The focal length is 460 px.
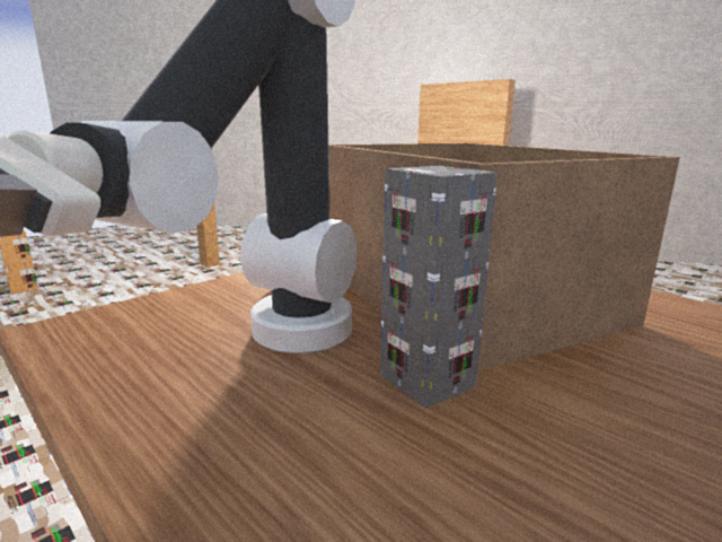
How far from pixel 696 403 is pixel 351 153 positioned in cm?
50.6

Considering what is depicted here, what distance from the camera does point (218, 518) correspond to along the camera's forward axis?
12.22 inches

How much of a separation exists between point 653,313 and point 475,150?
0.404m

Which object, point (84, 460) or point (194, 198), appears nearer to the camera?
point (84, 460)

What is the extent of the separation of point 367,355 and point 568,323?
0.241 meters

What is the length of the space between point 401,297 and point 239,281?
0.412 metres

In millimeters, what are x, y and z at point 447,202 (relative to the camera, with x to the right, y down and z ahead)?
(71, -56, 377)

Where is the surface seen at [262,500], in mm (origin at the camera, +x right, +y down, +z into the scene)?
(-70, 163, 325)

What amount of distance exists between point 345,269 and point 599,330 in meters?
0.327

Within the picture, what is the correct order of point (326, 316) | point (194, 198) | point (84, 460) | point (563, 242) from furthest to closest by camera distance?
point (326, 316) → point (563, 242) → point (194, 198) → point (84, 460)

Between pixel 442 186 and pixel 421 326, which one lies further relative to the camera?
pixel 421 326

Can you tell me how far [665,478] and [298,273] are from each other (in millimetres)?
372

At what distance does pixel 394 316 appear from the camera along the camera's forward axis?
0.449 metres

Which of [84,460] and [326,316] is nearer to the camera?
[84,460]

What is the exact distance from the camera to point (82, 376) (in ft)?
1.576

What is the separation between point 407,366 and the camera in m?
0.444

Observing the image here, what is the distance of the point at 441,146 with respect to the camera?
2.803 ft

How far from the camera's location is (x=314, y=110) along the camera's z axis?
478 millimetres

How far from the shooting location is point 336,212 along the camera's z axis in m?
0.749

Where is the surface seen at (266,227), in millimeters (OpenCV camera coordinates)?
(-109, -50, 532)

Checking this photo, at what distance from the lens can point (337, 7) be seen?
45.7 centimetres

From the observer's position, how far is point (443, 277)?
39.8cm

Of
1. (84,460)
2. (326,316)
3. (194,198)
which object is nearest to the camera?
(84,460)
